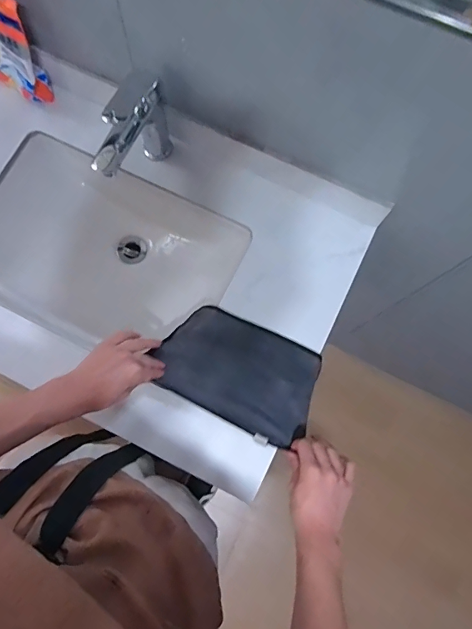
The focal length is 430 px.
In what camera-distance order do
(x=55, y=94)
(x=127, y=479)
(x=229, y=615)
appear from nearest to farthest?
(x=127, y=479), (x=55, y=94), (x=229, y=615)

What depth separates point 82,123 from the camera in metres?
0.77

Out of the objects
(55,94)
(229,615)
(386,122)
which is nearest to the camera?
(386,122)

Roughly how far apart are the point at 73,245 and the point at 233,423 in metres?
0.47

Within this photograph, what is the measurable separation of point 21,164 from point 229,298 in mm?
433

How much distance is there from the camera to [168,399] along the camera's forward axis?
629 millimetres

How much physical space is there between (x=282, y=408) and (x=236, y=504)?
0.92m

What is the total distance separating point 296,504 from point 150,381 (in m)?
0.27

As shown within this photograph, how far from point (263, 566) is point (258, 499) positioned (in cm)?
19.2

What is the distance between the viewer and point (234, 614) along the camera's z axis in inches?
48.05

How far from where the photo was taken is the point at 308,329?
66.0 centimetres

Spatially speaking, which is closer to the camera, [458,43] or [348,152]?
[458,43]

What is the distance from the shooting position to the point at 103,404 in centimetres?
55.1

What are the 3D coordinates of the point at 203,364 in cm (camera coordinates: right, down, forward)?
(-5.0, 7.5, 63.9)

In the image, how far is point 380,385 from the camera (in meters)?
1.54

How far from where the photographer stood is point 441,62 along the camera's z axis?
543 mm

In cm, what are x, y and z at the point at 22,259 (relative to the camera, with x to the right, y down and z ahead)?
(-39.4, -10.1, 77.1)

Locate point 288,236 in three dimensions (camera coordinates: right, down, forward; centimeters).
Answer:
(8.2, -12.2, 67.9)

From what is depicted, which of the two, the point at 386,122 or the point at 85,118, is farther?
the point at 85,118

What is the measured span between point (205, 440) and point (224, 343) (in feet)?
0.48

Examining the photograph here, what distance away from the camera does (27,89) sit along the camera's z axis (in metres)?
0.70

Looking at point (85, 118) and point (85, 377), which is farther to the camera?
point (85, 118)

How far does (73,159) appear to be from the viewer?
771 millimetres
